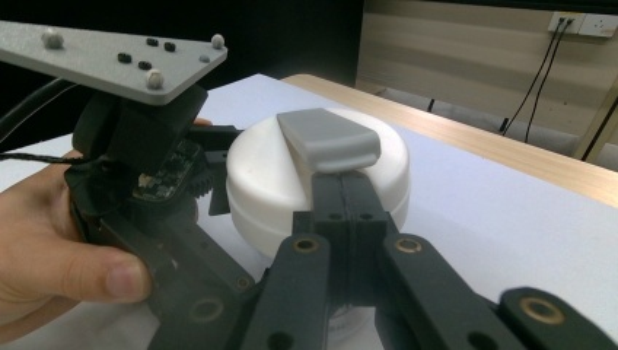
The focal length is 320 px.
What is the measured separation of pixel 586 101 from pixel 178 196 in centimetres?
144.1

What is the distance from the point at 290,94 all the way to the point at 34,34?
394 mm

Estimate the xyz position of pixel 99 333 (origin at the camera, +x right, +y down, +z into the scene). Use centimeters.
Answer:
(-12.7, 9.6, 19.1)

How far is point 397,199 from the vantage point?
0.103 m

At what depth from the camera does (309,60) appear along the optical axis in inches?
43.82

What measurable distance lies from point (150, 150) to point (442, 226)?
21.6 cm

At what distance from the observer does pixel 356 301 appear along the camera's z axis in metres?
0.080

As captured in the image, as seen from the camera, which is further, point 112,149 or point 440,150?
point 440,150

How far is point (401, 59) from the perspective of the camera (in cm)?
148.3

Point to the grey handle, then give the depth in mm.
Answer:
(330, 137), 98 mm

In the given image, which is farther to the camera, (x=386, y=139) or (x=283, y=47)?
(x=283, y=47)

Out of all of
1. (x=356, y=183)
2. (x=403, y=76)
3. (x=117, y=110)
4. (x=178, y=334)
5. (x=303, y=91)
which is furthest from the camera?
(x=403, y=76)

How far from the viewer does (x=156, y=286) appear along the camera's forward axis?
11.1 centimetres

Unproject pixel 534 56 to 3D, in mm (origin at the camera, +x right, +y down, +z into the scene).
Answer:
(819, -430, 1141)

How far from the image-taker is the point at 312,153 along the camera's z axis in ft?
0.309

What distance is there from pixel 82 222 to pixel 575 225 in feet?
1.060

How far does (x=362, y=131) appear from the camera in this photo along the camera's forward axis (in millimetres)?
98

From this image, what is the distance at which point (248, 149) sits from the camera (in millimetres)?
121
